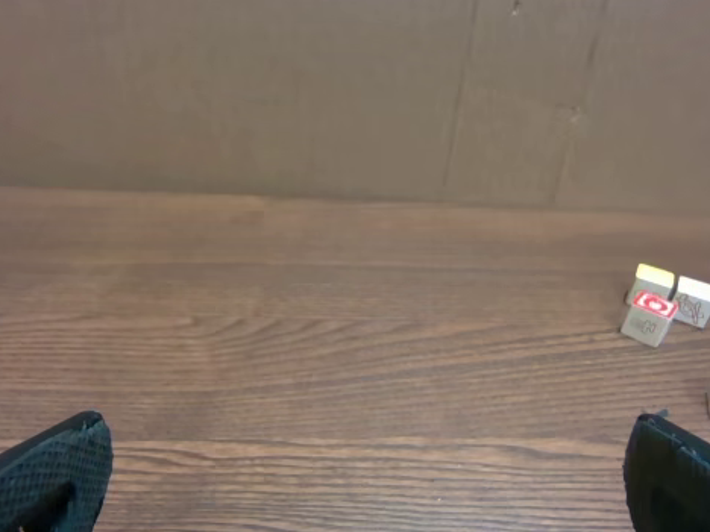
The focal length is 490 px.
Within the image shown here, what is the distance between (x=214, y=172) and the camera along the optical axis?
60.8cm

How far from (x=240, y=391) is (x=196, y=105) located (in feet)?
1.237

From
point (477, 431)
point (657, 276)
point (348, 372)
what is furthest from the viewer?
point (657, 276)

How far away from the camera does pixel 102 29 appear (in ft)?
1.731

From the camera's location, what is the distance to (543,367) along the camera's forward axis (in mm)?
367

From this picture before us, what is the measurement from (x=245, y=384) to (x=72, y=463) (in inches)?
10.30

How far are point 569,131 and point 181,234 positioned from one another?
0.464 m

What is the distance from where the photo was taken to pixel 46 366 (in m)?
0.335

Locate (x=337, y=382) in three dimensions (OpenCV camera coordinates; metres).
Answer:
(-0.012, 0.080, 0.339)

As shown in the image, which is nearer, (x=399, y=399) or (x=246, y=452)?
(x=246, y=452)

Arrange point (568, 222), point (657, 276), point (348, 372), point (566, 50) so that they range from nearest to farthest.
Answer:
1. point (348, 372)
2. point (657, 276)
3. point (566, 50)
4. point (568, 222)

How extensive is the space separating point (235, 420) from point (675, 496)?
0.887ft

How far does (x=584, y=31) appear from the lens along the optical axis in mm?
536

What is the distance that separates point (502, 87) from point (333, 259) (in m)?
0.288

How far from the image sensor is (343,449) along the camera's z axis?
29.2 centimetres

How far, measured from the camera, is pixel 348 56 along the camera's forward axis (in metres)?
0.544

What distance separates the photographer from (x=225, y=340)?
37.0 cm

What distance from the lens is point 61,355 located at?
345 mm

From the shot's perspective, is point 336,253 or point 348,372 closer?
point 348,372

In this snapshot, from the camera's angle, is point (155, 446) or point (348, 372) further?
point (348, 372)

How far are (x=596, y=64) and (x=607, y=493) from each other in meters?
0.473

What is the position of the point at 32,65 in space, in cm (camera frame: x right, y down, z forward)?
(-35.7, -22.2, 54.7)

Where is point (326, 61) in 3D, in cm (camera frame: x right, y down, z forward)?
(-3.1, -22.7, 54.6)
